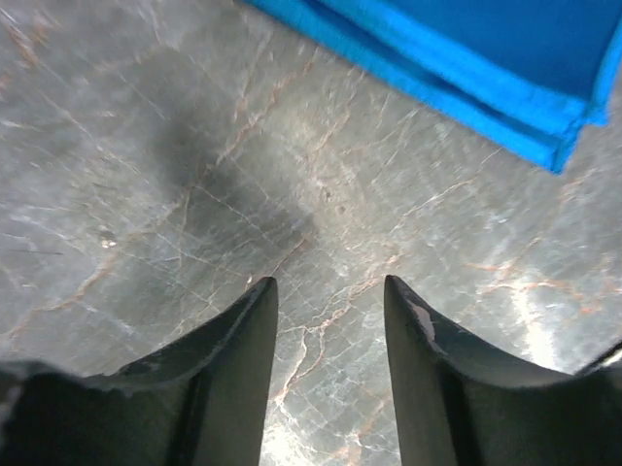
Between pixel (240, 218) and pixel (518, 155), the lens is nearest to pixel (240, 218).
From the lens, pixel (274, 70) is about 159 mm away.
Checking pixel (509, 96) against pixel (234, 372), the farther from the camera turns out to be pixel (509, 96).
The camera is separated from pixel (527, 188) by 206 mm.
Going straight from pixel (518, 155) to pixel (240, 218) covers 137 mm.
The distance between the lens and pixel (87, 345) is 168 mm.
